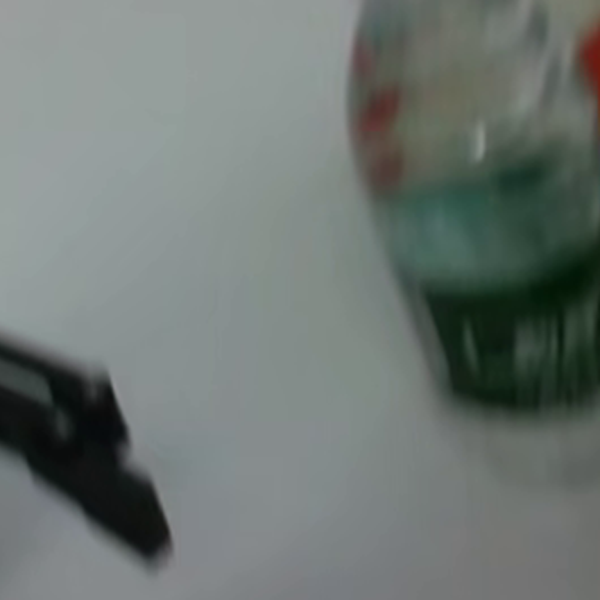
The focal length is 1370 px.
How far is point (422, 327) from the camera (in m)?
0.368
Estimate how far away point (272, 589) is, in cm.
36.3
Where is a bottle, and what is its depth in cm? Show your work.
Position in the image: (483, 159)
Endpoints: (358, 171), (592, 90)
Size in the image = sqrt((592 - 358)^2 + (171 - 90)^2) = 248 px
True size: about 5.7 cm
Distance from the camera = focal length * true size / size in the image = 1370 * 5.7 / 248 = 31.5 cm
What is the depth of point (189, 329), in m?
0.447
